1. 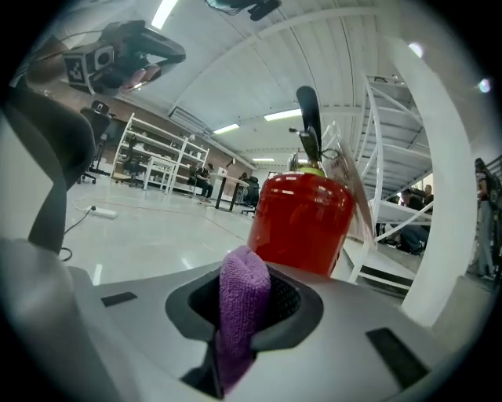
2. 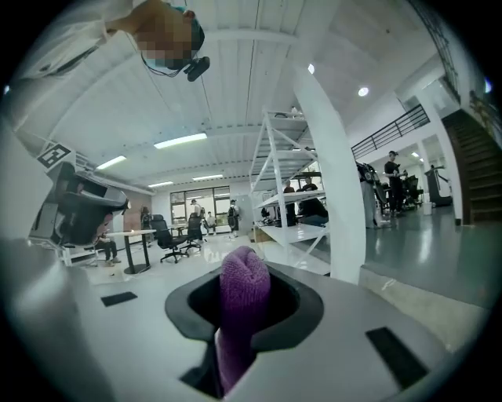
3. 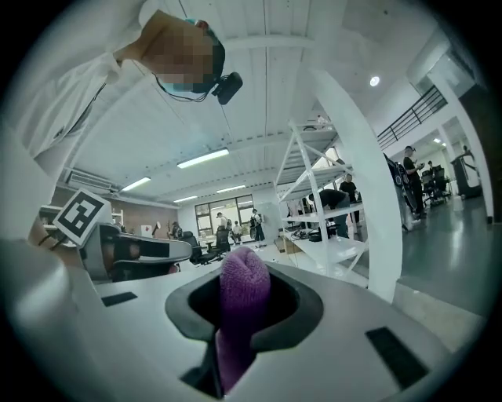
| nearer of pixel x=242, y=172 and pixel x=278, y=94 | pixel x=278, y=94 |
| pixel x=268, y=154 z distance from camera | 3.30m |
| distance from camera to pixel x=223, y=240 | 3.48m |
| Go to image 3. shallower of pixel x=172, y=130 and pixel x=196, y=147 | pixel x=172, y=130 |
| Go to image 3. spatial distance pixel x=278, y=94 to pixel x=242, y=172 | 2.99m |
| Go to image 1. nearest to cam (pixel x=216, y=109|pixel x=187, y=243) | pixel x=187, y=243 |
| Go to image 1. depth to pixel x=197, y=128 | 3.96m |
